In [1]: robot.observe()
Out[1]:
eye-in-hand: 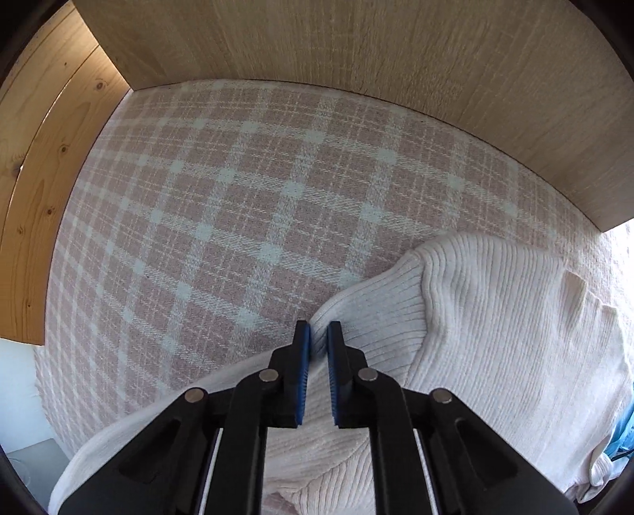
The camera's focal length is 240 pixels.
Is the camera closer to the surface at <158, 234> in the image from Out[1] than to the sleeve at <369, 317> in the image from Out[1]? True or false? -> false
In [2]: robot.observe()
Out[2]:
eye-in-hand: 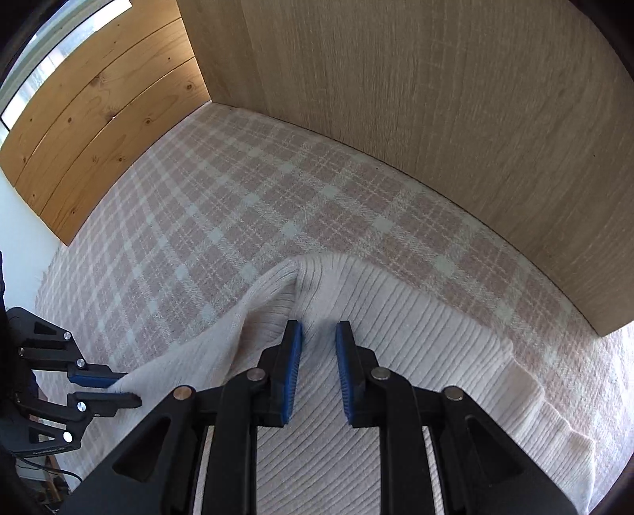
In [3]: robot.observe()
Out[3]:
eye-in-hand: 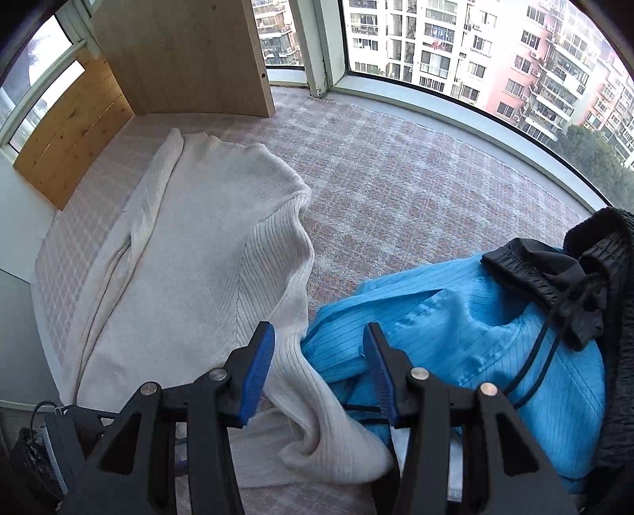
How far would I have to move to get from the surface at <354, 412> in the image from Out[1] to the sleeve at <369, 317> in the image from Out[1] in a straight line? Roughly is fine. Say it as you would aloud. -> sixty-four millimetres
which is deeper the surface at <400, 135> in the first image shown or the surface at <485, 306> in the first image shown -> the surface at <400, 135> in the first image shown
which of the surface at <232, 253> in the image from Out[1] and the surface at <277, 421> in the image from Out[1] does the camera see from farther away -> the surface at <232, 253> in the image from Out[1]
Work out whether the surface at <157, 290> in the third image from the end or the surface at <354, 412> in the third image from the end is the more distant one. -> the surface at <157, 290> in the third image from the end
